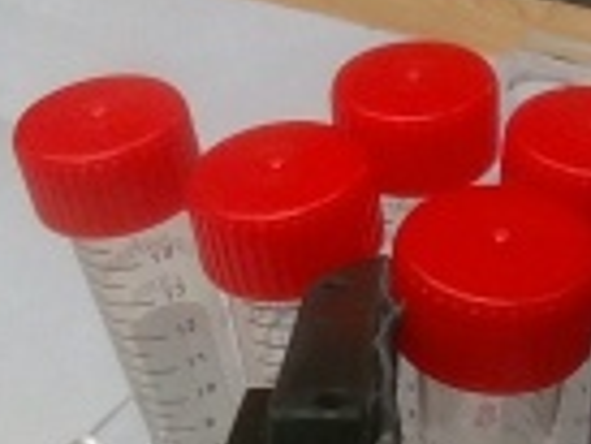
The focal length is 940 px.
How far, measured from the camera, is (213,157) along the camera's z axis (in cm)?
9.1

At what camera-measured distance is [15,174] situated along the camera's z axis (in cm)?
34.4

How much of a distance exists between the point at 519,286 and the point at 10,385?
214mm

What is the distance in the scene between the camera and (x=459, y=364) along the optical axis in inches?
2.98

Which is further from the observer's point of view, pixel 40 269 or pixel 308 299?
pixel 40 269

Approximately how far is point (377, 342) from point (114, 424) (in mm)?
85

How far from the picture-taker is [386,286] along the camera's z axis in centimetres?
8.2

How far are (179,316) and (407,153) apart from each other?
34 millimetres

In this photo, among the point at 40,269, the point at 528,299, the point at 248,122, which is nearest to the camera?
the point at 528,299

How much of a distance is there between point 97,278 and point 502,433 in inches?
2.33

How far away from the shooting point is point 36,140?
0.368 ft

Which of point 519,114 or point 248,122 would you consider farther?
point 248,122

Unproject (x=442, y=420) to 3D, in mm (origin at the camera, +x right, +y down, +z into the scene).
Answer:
(13, 18, 81)

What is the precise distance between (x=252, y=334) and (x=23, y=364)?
189 millimetres

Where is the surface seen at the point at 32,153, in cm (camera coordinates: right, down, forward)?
(-2.9, -0.8, 11.1)

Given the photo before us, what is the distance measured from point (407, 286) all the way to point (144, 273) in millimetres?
45

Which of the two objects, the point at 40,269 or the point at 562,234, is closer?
the point at 562,234

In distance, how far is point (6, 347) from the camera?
0.273 meters

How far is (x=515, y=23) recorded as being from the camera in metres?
0.438

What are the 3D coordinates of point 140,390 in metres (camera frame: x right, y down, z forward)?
(-0.020, 0.022, 0.124)

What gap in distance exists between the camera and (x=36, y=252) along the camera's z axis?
30.7 cm

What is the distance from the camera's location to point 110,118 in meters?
0.114

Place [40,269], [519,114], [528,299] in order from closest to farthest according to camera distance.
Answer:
[528,299] → [519,114] → [40,269]
